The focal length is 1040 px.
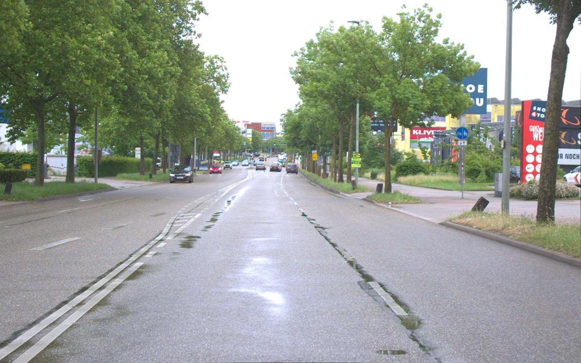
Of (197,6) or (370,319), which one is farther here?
(197,6)

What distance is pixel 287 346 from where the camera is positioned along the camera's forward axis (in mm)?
8711

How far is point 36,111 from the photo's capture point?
185 feet

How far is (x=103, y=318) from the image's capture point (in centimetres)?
1035

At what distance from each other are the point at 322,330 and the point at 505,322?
1.85 m

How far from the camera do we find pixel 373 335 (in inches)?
365

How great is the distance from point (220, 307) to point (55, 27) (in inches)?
1312

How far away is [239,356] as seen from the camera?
8287mm

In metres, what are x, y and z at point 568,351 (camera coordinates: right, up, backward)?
(2.31, -1.42, -8.54)

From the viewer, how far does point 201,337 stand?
9138mm

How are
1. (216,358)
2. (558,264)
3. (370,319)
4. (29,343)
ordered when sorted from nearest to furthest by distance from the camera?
(216,358)
(29,343)
(370,319)
(558,264)

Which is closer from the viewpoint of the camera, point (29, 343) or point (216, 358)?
point (216, 358)

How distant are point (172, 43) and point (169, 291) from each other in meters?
41.7

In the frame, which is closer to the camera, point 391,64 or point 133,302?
point 133,302

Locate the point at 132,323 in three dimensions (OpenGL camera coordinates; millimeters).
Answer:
(-1486, -1372, -9849)

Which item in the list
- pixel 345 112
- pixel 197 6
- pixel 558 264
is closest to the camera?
pixel 558 264

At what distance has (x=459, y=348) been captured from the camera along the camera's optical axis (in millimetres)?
8757

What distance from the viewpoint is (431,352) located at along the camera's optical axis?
841 cm

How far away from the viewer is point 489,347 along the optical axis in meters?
8.73

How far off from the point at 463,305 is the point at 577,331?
187 centimetres

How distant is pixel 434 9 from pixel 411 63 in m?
2.51

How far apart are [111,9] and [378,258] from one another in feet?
96.0

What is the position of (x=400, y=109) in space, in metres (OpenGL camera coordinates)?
(4.60, 2.78, -42.68)
